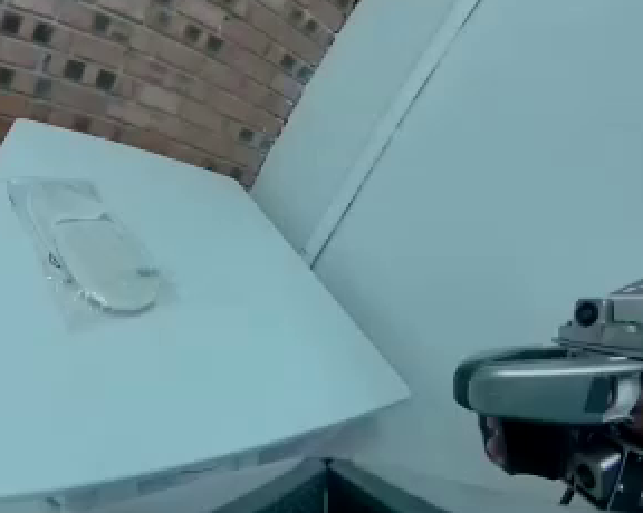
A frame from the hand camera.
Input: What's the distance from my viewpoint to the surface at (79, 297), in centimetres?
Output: Approximately 31.8cm.
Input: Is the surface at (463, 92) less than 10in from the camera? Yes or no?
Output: No.
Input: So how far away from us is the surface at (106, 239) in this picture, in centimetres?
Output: Approximately 43.3cm.
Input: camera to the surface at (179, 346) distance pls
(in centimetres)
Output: Approximately 34.7cm.
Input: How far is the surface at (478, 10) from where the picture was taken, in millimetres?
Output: Approximately 607mm.
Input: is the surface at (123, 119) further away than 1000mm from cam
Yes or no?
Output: No.
